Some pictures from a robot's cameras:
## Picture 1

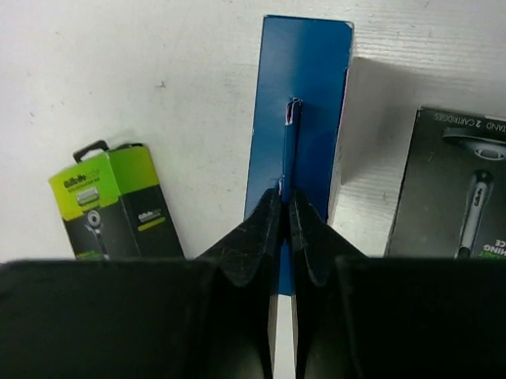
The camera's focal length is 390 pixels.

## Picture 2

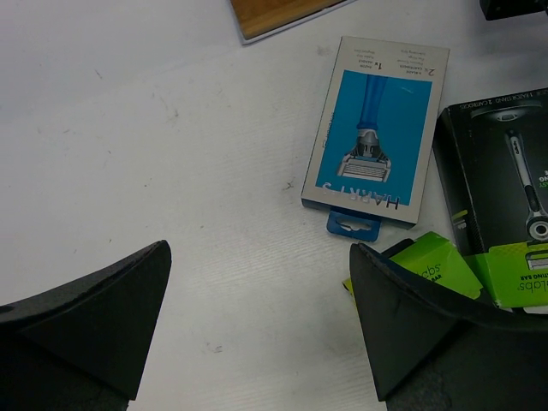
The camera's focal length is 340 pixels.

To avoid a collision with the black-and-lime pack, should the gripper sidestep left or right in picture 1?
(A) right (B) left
(A)
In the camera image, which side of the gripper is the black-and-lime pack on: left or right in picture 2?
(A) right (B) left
(A)
